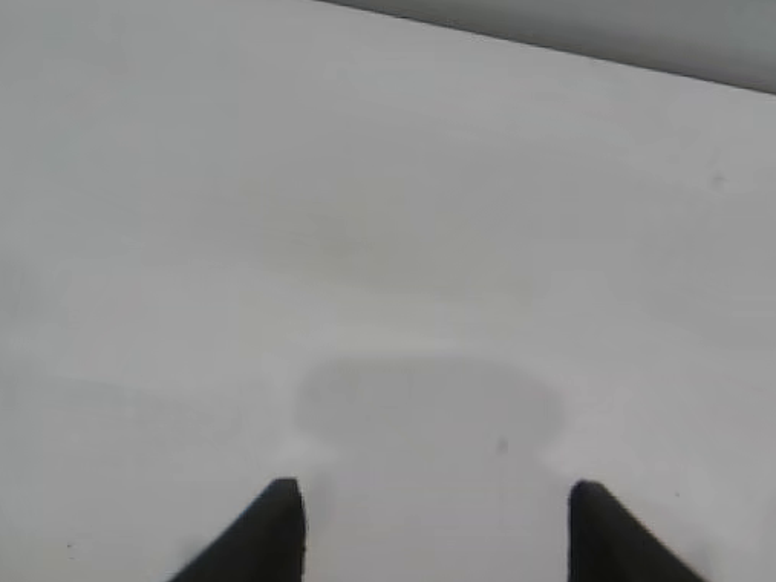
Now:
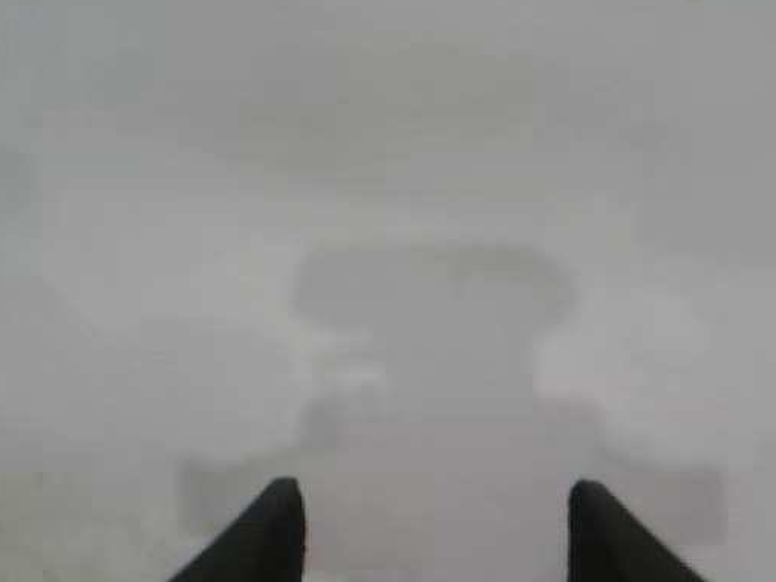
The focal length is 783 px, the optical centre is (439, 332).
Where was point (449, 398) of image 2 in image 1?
[482, 562]
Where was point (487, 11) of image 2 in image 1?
[516, 196]
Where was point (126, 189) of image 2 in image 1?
[176, 355]
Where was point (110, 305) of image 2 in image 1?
[154, 467]
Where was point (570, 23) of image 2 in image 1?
[591, 207]
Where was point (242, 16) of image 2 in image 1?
[292, 199]
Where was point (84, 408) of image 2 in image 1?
[122, 570]
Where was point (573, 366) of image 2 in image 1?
hidden
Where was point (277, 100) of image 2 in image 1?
[322, 274]
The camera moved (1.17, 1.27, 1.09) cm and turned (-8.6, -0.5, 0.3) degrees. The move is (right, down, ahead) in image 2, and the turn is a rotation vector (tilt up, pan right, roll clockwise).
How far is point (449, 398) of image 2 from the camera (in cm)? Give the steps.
Match in image 1: (482, 562)
Lens distortion: small
With the camera's turn undone = (482, 562) rotated by (8.6, 0.5, -0.3) degrees = (488, 439)
Shift in y = 439 - 398 = 41 px
Pixels from centre = 439 - 332 = 107 px
Depth = (focal length * move down - pixels from centre * move ahead) / shift = (783 * 1.27 - 107 * 1.09) / 41 = (994.41 - 116.63) / 41 = 877.78 / 41 = 21.4 cm
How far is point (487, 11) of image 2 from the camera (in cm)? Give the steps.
Match in image 1: (516, 196)
Lens distortion: small
With the camera's turn undone = (516, 196) rotated by (8.6, 0.5, -0.3) degrees = (525, 70)
Shift in y = 70 - 11 = 59 px
Pixels from centre = 70 - 332 = -262 px
Depth = (focal length * move down - pixels from centre * move ahead) / shift = (783 * 1.27 - (-262) * 1.09) / 59 = (994.41 - (-285.58)) / 59 = 1279.99 / 59 = 21.7 cm
